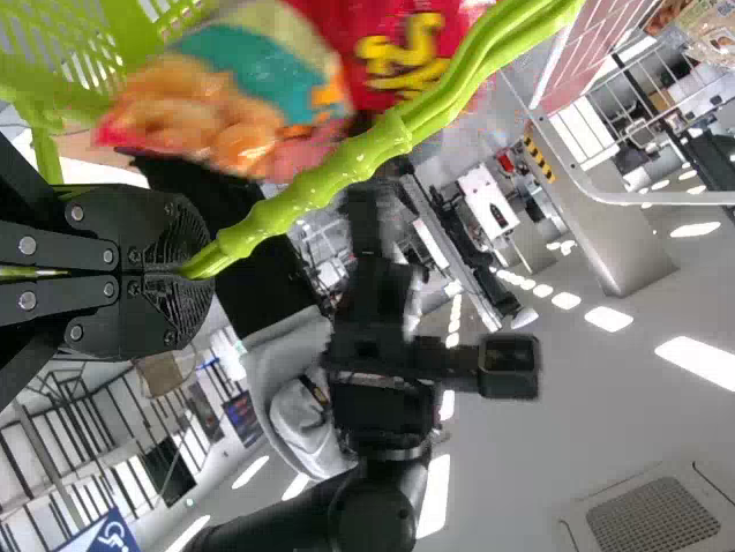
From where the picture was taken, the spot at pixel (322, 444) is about 135.5 cm away.
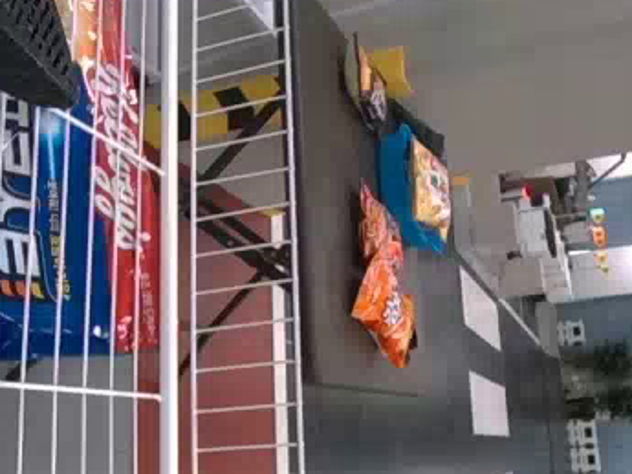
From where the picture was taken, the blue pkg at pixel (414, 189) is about 159.7 cm away.
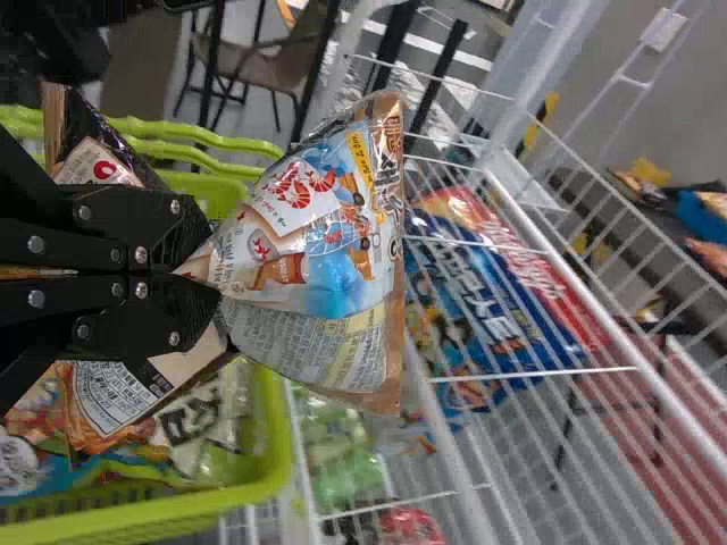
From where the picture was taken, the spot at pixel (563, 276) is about 49.6 cm away.
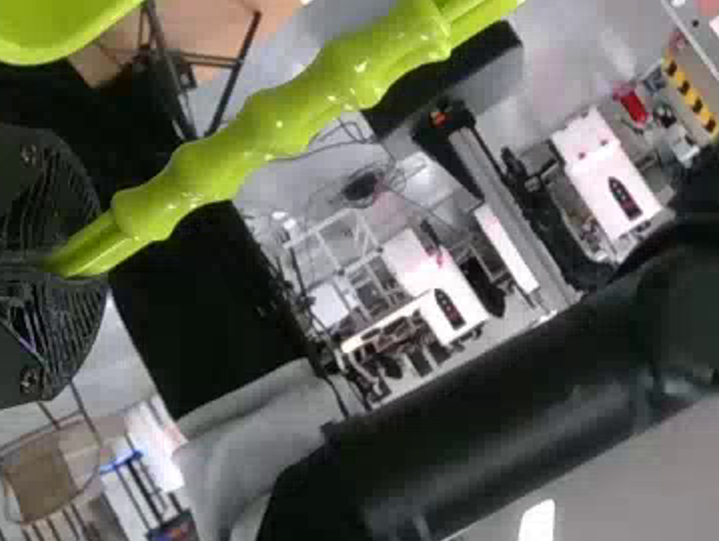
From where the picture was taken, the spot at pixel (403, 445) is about 39.4 cm away.
